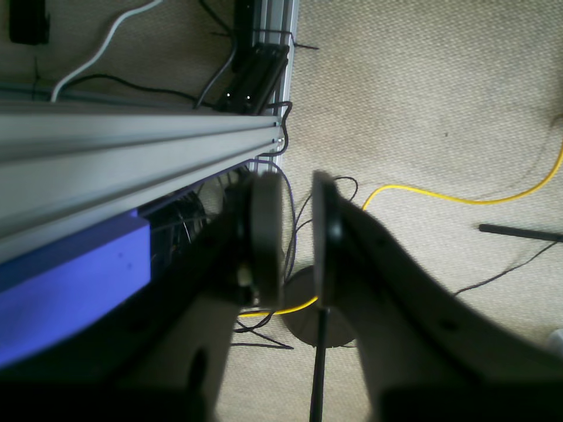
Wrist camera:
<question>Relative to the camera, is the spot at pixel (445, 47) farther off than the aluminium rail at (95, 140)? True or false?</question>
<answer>true</answer>
